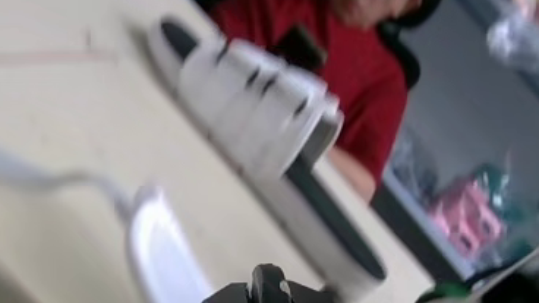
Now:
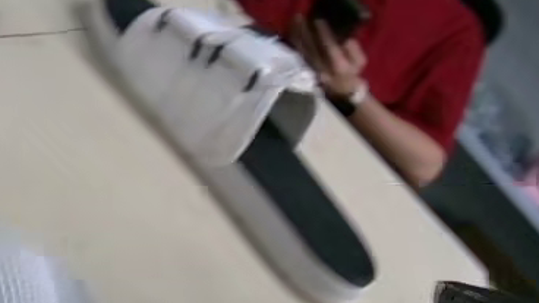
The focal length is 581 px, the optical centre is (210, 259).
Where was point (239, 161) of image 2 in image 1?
[285, 175]
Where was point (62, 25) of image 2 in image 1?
[128, 48]
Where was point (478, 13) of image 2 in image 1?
[402, 64]
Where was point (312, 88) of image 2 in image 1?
[336, 119]
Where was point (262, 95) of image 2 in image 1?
[306, 122]
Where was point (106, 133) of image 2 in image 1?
[183, 145]
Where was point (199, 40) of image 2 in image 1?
[256, 72]
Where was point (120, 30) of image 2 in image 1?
[182, 57]
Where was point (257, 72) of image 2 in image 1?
[303, 102]
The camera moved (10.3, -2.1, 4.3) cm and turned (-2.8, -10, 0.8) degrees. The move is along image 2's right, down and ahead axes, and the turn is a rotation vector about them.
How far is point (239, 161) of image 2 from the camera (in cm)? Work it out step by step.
In image 1: (285, 175)
Lens distortion: small
Corrected for the turn = (285, 175) rotated by (2.8, 10, -0.8) degrees = (391, 140)
Parallax in x = 391 − 239 = 152 px
Pixels from centre = 391 − 210 = 181 px
Depth = (focal length × move right − pixels from centre × move ahead) / parallax = (581 × 10.3 − 181 × 4.3) / 152 = (5984.3 − 778.3) / 152 = 5206 / 152 = 34.2 cm
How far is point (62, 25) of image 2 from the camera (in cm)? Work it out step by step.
In image 1: (128, 48)
Lens distortion: small
Corrected for the turn = (128, 48) rotated by (2.8, 10, -0.8) degrees = (226, 18)
Parallax in x = 226 − 62 = 164 px
Pixels from centre = 226 − 210 = 16 px
Depth = (focal length × move right − pixels from centre × move ahead) / parallax = (581 × 10.3 − 16 × 4.3) / 164 = (5984.3 − 68.8) / 164 = 5915.5 / 164 = 36.1 cm
